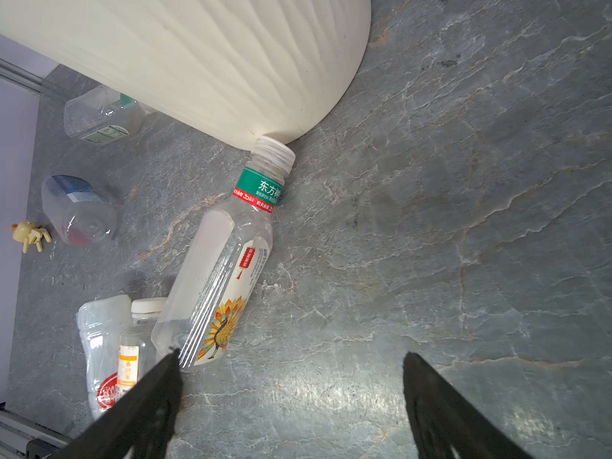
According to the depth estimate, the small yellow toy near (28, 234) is 19.1 in from the camera.
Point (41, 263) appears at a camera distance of 19.5 in.
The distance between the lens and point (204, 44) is 5.4 in.
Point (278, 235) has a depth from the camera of 10.4 in.
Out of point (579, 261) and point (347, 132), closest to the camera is point (579, 261).
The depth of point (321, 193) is 9.8 in.
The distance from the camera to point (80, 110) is 14.0 in.
